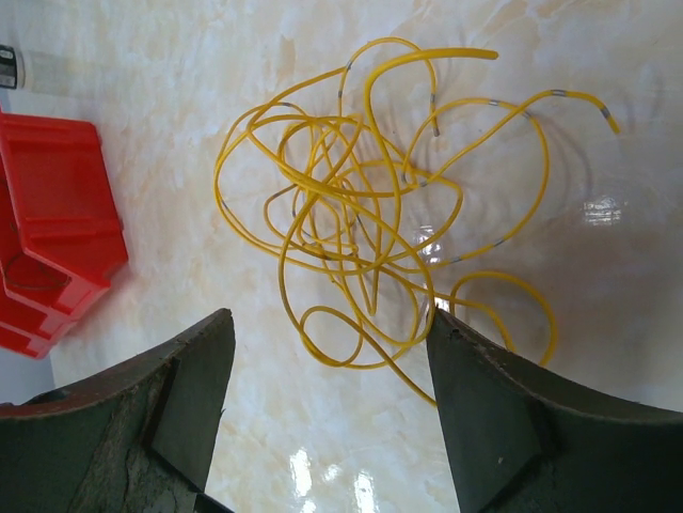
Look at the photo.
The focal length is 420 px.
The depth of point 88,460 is 59mm.
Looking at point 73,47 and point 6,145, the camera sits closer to point 6,145.
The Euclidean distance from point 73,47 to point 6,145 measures 153mm.
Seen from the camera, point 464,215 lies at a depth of 151mm.
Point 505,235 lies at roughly 142mm from the camera.
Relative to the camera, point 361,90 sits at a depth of 177mm.
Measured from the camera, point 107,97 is 379mm away.
